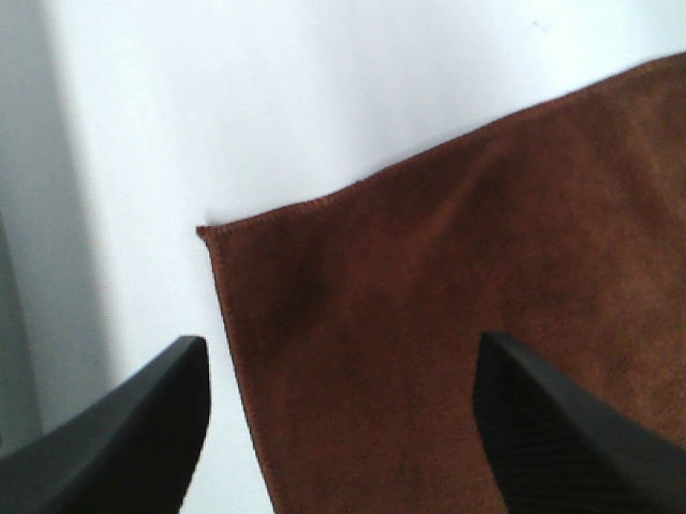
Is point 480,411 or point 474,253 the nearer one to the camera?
point 480,411

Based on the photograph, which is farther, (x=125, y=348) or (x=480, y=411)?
(x=125, y=348)

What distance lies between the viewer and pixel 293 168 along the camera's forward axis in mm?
231

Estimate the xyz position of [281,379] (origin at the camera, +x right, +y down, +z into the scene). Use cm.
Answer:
(-2.5, 6.1, 22.3)

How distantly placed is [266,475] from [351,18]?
199mm

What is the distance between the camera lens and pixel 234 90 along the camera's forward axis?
235mm

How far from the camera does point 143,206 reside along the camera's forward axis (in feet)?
0.764

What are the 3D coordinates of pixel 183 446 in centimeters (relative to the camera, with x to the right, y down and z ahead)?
(-3.0, 4.1, 10.2)

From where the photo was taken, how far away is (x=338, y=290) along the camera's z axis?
22.5 centimetres

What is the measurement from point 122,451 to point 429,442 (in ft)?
0.549

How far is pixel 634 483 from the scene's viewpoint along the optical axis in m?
0.065

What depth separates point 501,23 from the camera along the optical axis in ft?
0.763

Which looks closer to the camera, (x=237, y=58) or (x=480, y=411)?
(x=480, y=411)

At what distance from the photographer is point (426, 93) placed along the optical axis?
23.1 centimetres

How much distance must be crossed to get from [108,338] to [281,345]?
0.074 metres

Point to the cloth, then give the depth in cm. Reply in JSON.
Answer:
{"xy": [450, 321], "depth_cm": 22.2}

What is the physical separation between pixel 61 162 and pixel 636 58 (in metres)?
0.254

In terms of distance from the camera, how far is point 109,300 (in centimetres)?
23.0
